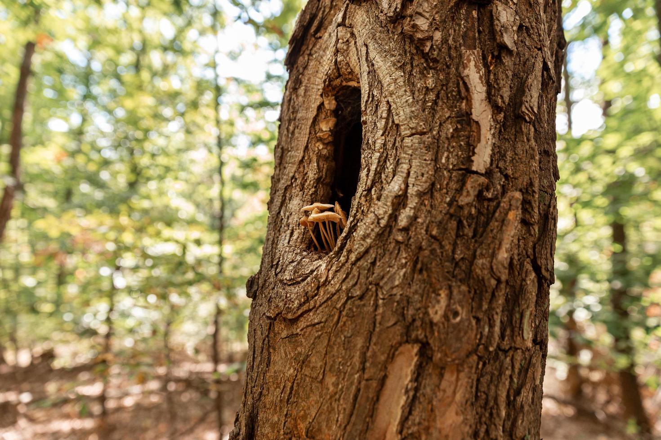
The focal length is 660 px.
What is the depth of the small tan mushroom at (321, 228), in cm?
82.3
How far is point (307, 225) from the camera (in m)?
0.817
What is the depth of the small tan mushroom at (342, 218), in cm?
80.9
